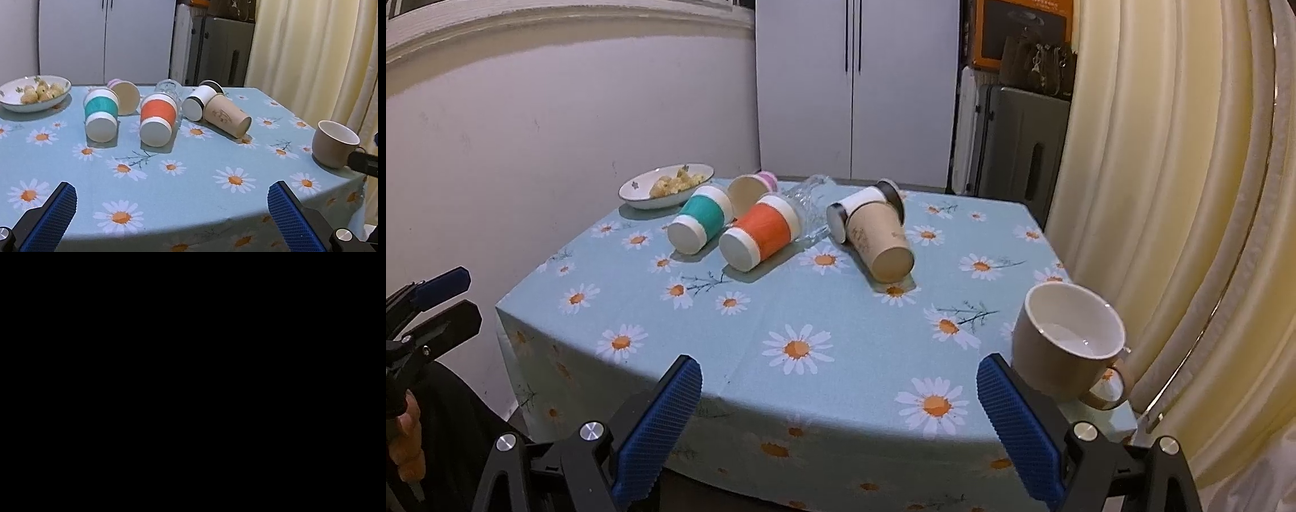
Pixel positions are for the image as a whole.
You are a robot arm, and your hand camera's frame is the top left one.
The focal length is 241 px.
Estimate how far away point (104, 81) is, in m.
1.768
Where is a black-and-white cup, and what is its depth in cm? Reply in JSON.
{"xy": [201, 97], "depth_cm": 51.8}
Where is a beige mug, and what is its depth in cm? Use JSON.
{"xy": [334, 144], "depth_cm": 36.9}
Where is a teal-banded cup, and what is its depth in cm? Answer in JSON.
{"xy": [101, 115], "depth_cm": 39.3}
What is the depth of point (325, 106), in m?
1.008
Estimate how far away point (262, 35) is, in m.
1.332
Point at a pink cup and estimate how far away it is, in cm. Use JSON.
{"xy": [125, 94], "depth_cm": 50.5}
